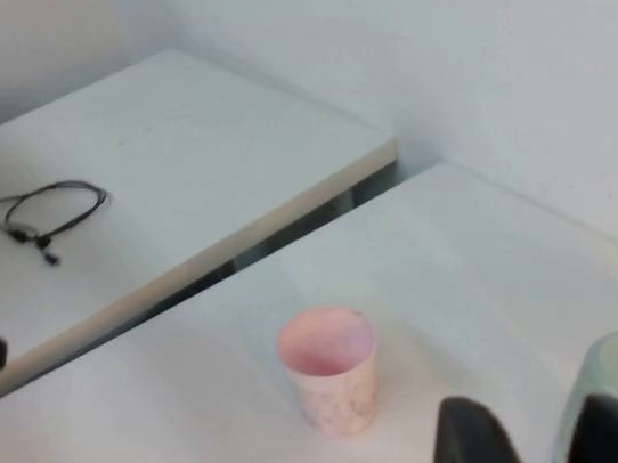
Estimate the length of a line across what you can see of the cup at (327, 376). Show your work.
True size ~ 10.5 cm
Edges: (327, 307), (327, 435)
Apparent size = 435 - 307 = 128 px
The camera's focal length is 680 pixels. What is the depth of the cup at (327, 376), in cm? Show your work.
Distance from the camera = focal length * true size / apparent size = 680 * 10.5 / 128 = 55.8 cm
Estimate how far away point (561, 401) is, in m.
0.548
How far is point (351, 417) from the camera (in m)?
0.541
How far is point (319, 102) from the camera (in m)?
1.020
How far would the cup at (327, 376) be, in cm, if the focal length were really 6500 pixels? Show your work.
Distance from the camera = focal length * true size / apparent size = 6500 * 10.5 / 128 = 533.2 cm
